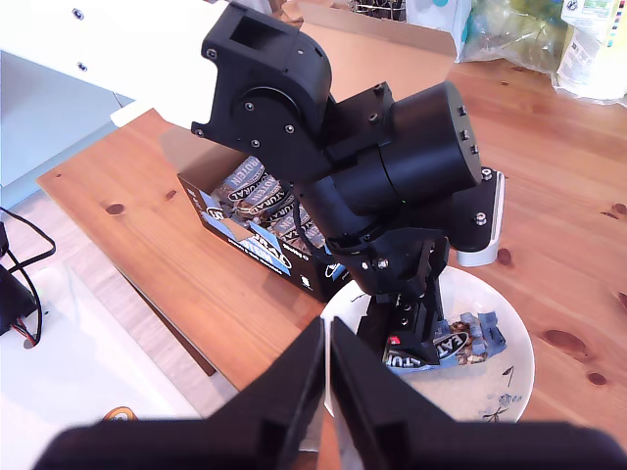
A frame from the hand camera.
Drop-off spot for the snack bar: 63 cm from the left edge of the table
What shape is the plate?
Round
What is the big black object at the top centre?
A robot arm
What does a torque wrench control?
How tightly a bolt is turned
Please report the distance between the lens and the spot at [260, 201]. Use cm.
57.1
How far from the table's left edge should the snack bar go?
The snack bar should go 63 cm from the left edge of the table.
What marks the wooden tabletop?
Dark knots and wood grain
